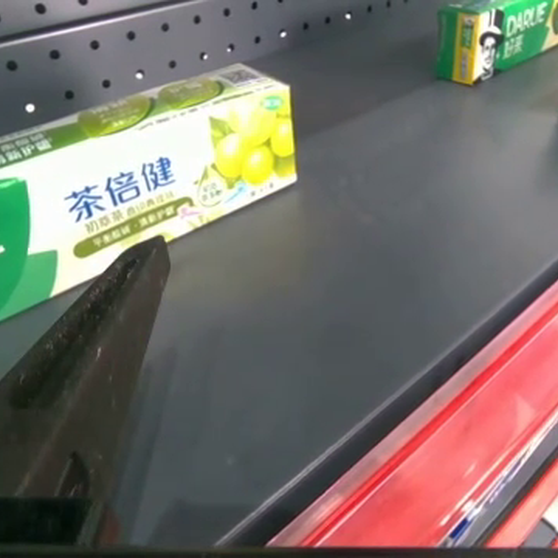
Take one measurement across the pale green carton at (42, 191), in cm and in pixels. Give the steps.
True span ≈ 6.2 cm
Edge pixels: (21, 131), (76, 284)
Span in the image = √((76 − 21)² + (284 − 131)²) = 163 px
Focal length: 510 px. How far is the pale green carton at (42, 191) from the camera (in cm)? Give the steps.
Distance from the camera = focal length × true span ÷ span in the image = 510 × 6.2 ÷ 163 = 19.4 cm
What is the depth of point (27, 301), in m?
0.202
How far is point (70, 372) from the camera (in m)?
0.085
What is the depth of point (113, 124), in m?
0.198
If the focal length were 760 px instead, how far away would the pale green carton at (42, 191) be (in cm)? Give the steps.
Distance from the camera = focal length × true span ÷ span in the image = 760 × 6.2 ÷ 163 = 28.9 cm
